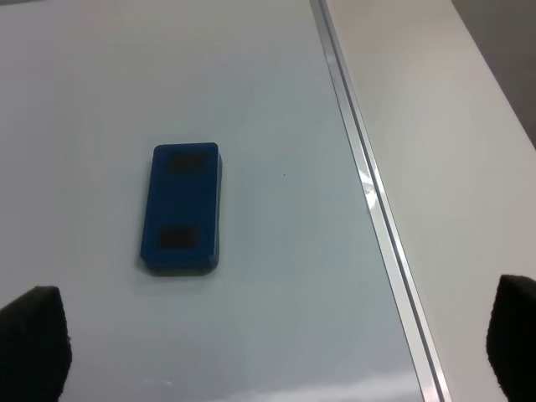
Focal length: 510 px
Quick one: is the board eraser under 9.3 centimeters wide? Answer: Yes
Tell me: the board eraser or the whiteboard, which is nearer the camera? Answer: The board eraser
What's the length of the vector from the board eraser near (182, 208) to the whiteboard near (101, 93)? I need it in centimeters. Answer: About 18.6 centimeters
